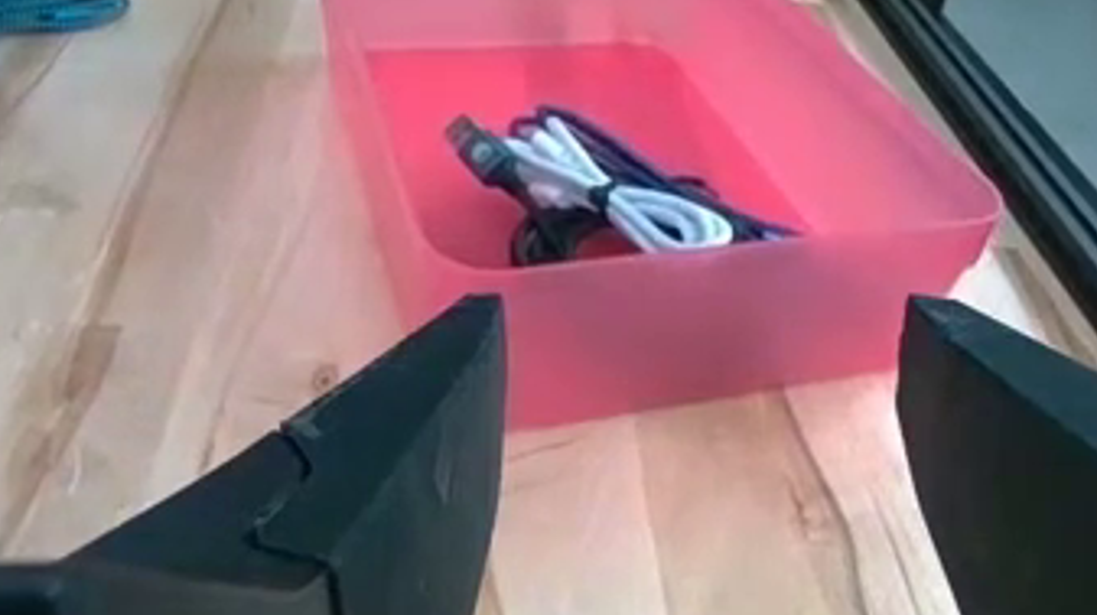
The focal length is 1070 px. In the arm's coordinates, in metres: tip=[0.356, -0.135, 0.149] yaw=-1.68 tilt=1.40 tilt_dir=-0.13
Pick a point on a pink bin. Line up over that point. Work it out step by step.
Pink bin: at (587, 11)
Where the gripper would land: below the image
Error right in the image ≈ -0.012 m
Error up in the image ≈ 0.409 m
Image right, in the arm's axes = (cos(yaw), sin(yaw)) = (cos(-1.68), sin(-1.68)) = (-0.109, -0.994)
Image up, in the arm's axes = (-sin(yaw), cos(yaw)) = (0.994, -0.109)
Move = error right × image right + error up × image up = -0.012 × (-0.109, -0.994) + 0.409 × (0.994, -0.109) = (0.408, -0.033) m
Target = tip + move = (0.356, -0.135) + (0.408, -0.033) = (0.764, -0.168) m
Length of the move = √(0.408² + (-0.033)²) = 0.409 m
Lined up before moving (within 0.02 m)? 0.409 ≥ 0.02, so no
